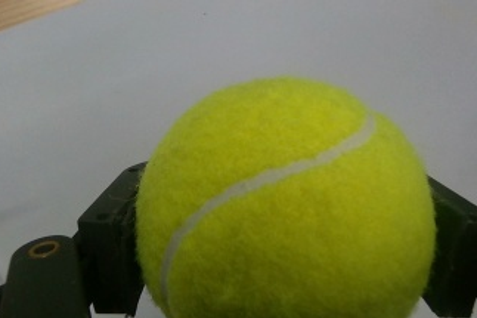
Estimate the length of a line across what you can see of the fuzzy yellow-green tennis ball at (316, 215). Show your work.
Physical size ≈ 6.4 cm
Edges: (136, 215), (434, 215)
Apparent size = 434 - 136 = 298 px
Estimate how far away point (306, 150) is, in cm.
5.7
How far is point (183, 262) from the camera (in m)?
0.060
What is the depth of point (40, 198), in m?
0.197
